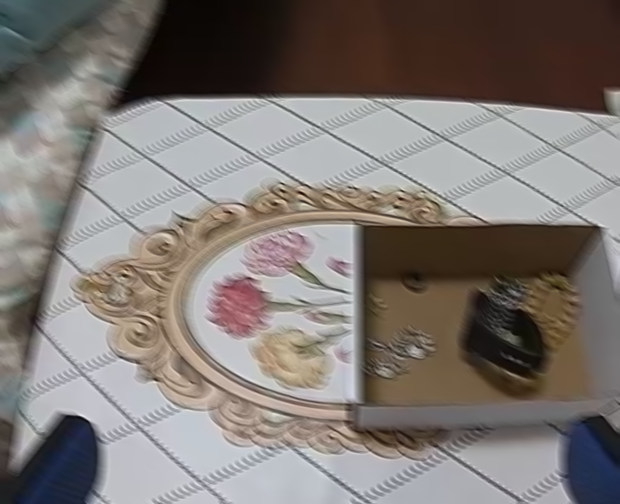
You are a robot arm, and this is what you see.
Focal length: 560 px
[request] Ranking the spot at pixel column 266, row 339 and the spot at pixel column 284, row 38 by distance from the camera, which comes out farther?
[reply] spot at pixel column 284, row 38
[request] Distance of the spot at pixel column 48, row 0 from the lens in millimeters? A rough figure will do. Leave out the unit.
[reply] 469
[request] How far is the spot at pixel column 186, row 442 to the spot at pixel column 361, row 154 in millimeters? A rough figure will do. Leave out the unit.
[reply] 275
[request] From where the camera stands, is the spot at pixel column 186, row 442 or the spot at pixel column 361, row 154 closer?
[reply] spot at pixel column 186, row 442
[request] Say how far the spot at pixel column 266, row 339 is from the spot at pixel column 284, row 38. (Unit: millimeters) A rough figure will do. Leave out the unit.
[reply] 994
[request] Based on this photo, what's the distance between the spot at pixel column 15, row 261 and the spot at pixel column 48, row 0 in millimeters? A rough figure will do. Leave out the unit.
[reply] 256
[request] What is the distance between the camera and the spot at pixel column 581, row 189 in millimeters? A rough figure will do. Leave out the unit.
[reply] 449
